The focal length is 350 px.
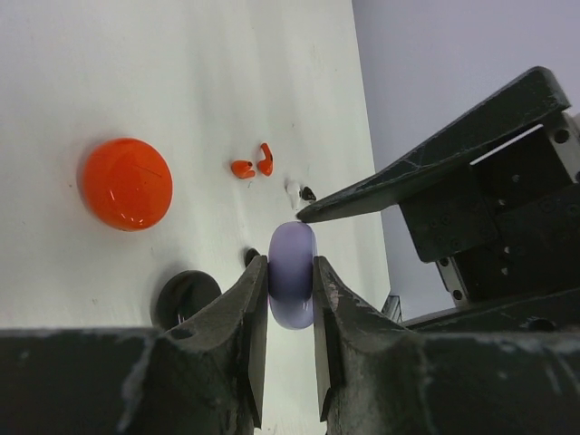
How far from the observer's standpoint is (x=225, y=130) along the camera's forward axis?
0.29m

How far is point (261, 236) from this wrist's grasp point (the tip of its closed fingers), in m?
0.18

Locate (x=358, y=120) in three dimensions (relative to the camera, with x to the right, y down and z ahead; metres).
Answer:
(0.120, -0.185, 0.676)

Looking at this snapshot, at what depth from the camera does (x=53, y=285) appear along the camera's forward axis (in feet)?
0.52

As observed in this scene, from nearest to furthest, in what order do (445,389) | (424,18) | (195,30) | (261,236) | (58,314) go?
(445,389)
(58,314)
(195,30)
(261,236)
(424,18)

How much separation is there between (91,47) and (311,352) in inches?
13.67

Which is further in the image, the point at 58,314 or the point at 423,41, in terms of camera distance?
the point at 423,41

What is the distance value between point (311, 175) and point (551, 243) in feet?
1.02

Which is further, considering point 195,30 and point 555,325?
point 195,30

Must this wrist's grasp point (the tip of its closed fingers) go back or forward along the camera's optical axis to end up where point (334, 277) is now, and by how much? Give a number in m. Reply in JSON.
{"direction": "back", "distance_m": 0.033}

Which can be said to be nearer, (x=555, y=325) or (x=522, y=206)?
(x=555, y=325)

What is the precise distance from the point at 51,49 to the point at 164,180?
80mm

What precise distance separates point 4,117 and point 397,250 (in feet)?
2.64

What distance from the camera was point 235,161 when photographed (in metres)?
0.29

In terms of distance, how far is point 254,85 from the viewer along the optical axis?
1.096 ft

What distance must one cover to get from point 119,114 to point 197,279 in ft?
0.35

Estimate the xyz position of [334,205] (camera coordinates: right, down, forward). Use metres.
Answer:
(0.018, -0.005, 0.165)

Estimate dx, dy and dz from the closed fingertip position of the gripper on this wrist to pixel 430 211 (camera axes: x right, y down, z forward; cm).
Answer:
(7.7, -2.2, 4.4)

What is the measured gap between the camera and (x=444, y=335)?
3.5cm

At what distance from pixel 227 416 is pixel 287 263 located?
0.299 feet

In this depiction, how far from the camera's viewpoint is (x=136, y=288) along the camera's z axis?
0.20 meters

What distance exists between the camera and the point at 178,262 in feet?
0.75

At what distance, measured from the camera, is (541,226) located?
156mm

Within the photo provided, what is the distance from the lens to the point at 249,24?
33.7 centimetres

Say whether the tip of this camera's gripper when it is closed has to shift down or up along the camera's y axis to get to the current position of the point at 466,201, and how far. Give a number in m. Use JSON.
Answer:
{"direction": "up", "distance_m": 0.027}

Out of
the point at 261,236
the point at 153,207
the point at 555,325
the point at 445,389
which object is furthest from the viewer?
the point at 261,236

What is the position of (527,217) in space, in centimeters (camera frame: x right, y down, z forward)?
(10.6, 0.1, 16.0)
